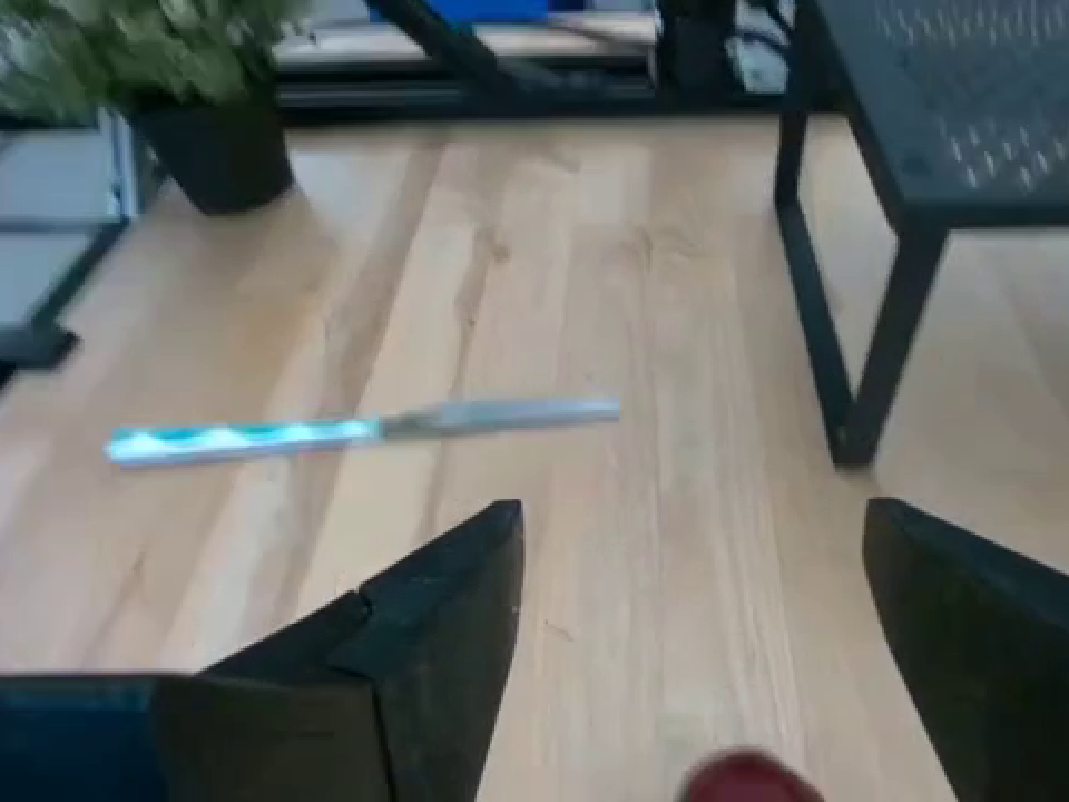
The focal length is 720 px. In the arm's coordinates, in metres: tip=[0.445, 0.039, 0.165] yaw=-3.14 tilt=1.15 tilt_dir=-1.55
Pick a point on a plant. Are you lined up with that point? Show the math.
Plant: pixel (119, 50)
Spot straight below the gripper: below the image
Offset right in the image ≈ -0.242 m
Offset up in the image ≈ 0.279 m
Image right, in the arm's axes = (cos(yaw), sin(yaw)) = (cos(-3.14), sin(-3.14)) = (-1.000, -0.002)
Image up, in the arm's axes = (-sin(yaw), cos(yaw)) = (0.002, -1.000)
Move = offset right × image right + offset up × image up = -0.242 × (-1.000, -0.002) + 0.279 × (0.002, -1.000) = (0.243, -0.279) m
Target = tip + move = (0.445, 0.039) + (0.243, -0.279) = (0.688, -0.240) m
Distance to move = √(0.243² + (-0.279)²) = 0.370 m
Lined up (within 0.02 m)? 0.370 ≥ 0.02, so no
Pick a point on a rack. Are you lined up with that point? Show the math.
Rack: pixel (1065, 137)
Spot straight below the gripper: below the image
Offset right in the image ≈ 0.131 m
Offset up in the image ≈ 0.159 m
Image right, in the arm's axes = (cos(yaw), sin(yaw)) = (cos(-3.14), sin(-3.14)) = (-1.000, -0.002)
Image up, in the arm's axes = (-sin(yaw), cos(yaw)) = (0.002, -1.000)
Move = offset right × image right + offset up × image up = 0.131 × (-1.000, -0.002) + 0.159 × (0.002, -1.000) = (-0.131, -0.159) m
Target = tip + move = (0.445, 0.039) + (-0.131, -0.159) = (0.314, -0.120) m
Distance to move = √((-0.131)² + (-0.159)²) = 0.206 m
Lined up (within 0.02 m)? 0.206 ≥ 0.02, so no
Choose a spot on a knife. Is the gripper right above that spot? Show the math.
Knife: pixel (361, 428)
Spot straight below the gripper: below the image
Offset right in the image ≈ -0.138 m
Offset up in the image ≈ 0.162 m
Image right, in the arm's axes = (cos(yaw), sin(yaw)) = (cos(-3.14), sin(-3.14)) = (-1.000, -0.002)
Image up, in the arm's axes = (-sin(yaw), cos(yaw)) = (0.002, -1.000)
Move = offset right × image right + offset up × image up = -0.138 × (-1.000, -0.002) + 0.162 × (0.002, -1.000) = (0.138, -0.162) m
Target = tip + move = (0.445, 0.039) + (0.138, -0.162) = (0.583, -0.123) m
Distance to move = √(0.138² + (-0.162)²) = 0.213 m
Lined up (within 0.02 m)? 0.213 ≥ 0.02, so no
